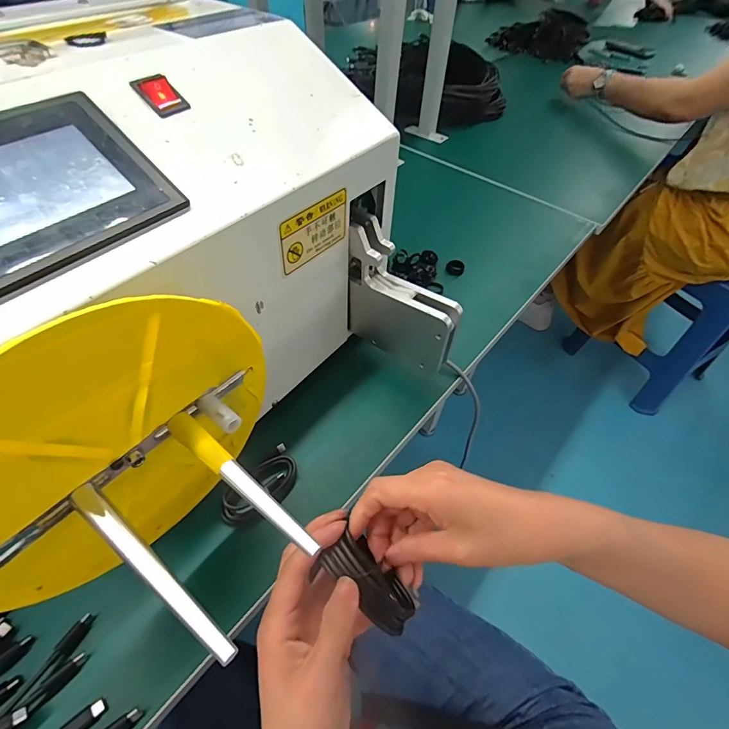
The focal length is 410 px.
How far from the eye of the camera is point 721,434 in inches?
57.69

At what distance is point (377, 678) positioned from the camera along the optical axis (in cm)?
49.2

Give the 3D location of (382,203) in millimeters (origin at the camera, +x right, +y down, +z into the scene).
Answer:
(18, -162, 410)

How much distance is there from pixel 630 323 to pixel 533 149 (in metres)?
0.615

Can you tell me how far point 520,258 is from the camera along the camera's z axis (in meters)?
0.668

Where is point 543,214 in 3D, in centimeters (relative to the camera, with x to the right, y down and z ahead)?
(32.7, -27.5, 74.6)

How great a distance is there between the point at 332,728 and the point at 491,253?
652mm

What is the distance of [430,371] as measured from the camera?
1.462ft

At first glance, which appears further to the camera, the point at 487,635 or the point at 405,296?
the point at 487,635

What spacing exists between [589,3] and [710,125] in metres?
1.604

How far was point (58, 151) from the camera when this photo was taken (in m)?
0.238

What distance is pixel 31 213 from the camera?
0.221 m

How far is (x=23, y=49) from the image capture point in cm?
27.6

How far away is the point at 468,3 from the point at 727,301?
61.35 inches

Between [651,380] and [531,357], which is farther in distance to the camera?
[531,357]

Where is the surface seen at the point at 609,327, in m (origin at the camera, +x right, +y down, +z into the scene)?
(0.750, -0.113, 1.250)

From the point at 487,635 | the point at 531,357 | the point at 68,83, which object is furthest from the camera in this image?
the point at 531,357

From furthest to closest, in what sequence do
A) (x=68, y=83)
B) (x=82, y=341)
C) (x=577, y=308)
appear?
1. (x=577, y=308)
2. (x=68, y=83)
3. (x=82, y=341)

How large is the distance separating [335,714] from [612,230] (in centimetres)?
120.1

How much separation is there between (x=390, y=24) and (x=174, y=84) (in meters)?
0.532

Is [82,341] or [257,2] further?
[257,2]

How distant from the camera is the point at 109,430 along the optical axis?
218mm

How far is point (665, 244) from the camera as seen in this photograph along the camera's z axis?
1015 millimetres
